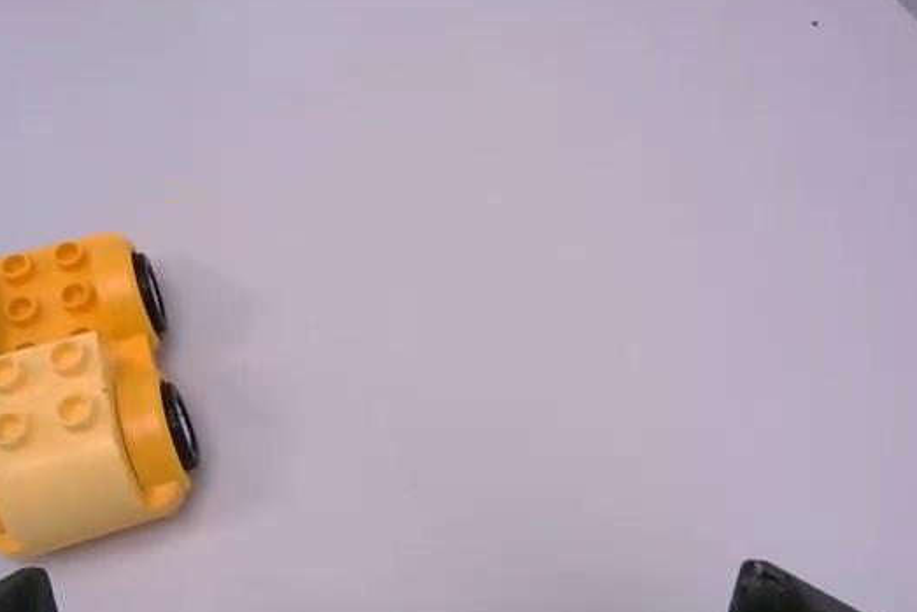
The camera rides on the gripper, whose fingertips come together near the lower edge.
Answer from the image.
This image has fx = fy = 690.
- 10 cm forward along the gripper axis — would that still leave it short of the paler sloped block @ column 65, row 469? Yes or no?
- No
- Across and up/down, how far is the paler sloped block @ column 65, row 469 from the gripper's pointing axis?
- 8.2 cm to the left, 2.8 cm down
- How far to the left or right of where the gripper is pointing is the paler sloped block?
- 8.2 cm to the left
